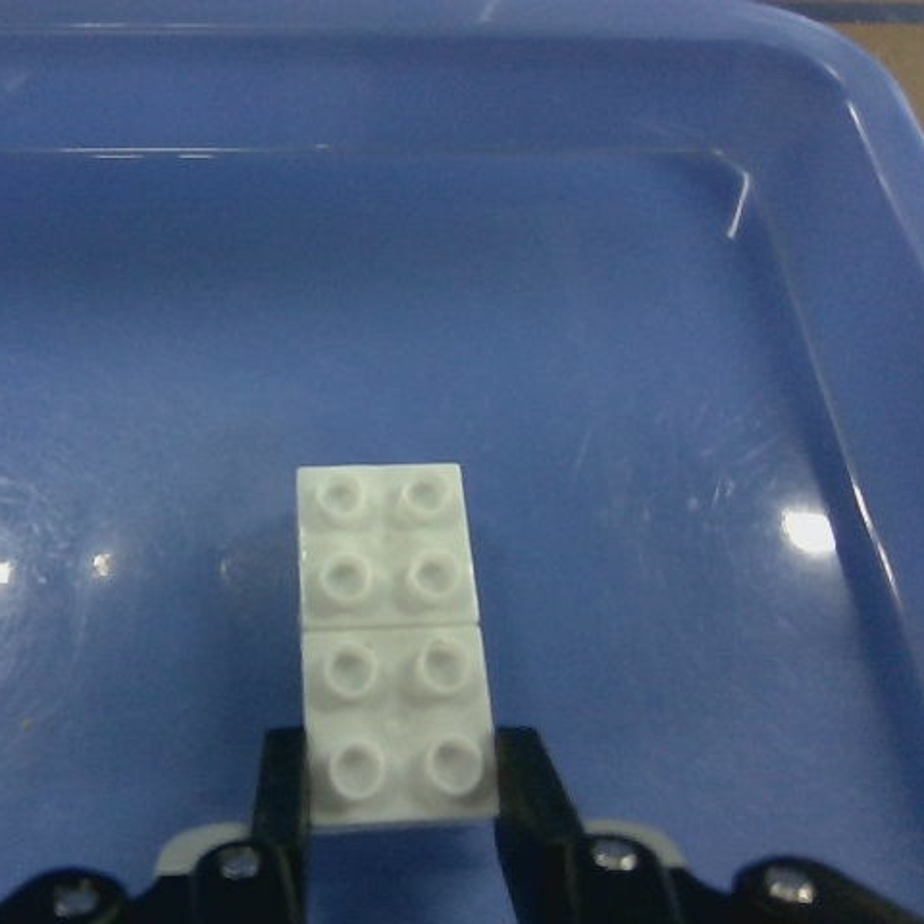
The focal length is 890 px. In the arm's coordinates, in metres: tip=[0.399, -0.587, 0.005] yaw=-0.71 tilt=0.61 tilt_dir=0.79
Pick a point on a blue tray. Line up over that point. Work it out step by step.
Blue tray: pixel (72, 270)
Going straight down, the gripper lands at: (403, 790)
Error right in the picture: about -0.075 m
Error up in the picture: about 0.119 m
Picture right, in the arm's axes = (cos(yaw), sin(yaw)) = (cos(-0.71), sin(-0.71)) = (0.758, -0.652)
Picture up, in the arm's axes = (-sin(yaw), cos(yaw)) = (0.652, 0.758)
Move = error right * picture right + error up * picture up = -0.075 * (0.758, -0.652) + 0.119 * (0.652, 0.758) = (0.021, 0.139) m
New position = tip + move = (0.399, -0.587) + (0.021, 0.139) = (0.420, -0.448) m
Distance to move = sqrt(0.021^2 + 0.139^2) = 0.141 m
Lined up to begin with (within 0.02 m)? 0.141 >= 0.02, so no
